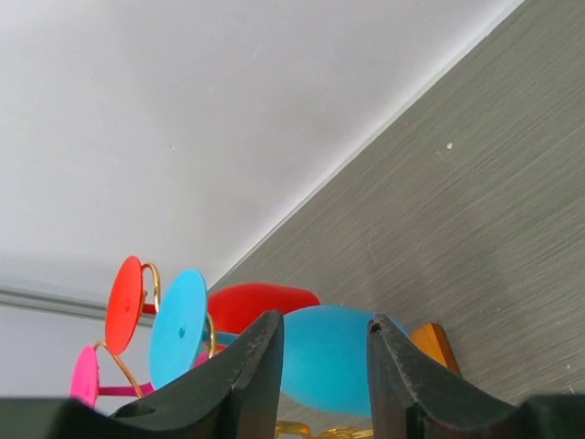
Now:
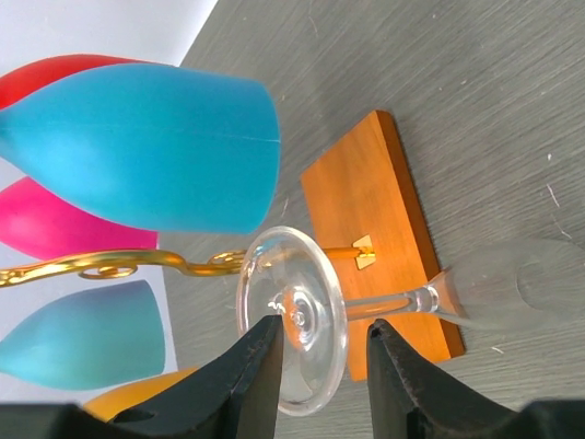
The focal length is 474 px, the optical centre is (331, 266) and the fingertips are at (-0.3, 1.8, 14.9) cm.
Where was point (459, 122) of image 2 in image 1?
[496, 337]
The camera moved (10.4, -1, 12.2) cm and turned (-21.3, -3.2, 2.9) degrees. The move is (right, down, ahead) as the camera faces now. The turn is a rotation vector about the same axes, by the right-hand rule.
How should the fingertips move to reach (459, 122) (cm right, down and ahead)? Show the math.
In image 1: (496, 337)
Lens distortion: small
With the camera's turn undone = (496, 337) rotated by (21.3, 3.2, -2.9) degrees = (529, 148)
Parallax in x = 529 - 459 = 70 px
Pixels from centre = 529 - 331 = 198 px
Depth = (focal length × move right - pixels from centre × move ahead) / parallax = (474 × 10.4 - 198 × 12.2) / 70 = (4929.6 - 2415.6) / 70 = 2514 / 70 = 35.9 cm
Right of the camera = (x - centre x) × depth / focal length = (459 - 331) × 35.9 / 474 = 9.7 cm
Down from the camera = (y - centre y) × depth / focal length = (122 - 266) × 35.9 / 474 = -10.9 cm
Offset = (right, down, depth) - fingertips = (9.7, -10.9, 35.9) - (-0.3, 1.8, 14.9) = (10.0, -12.7, 21.0) cm
Would the fingertips close on that exact spot? no
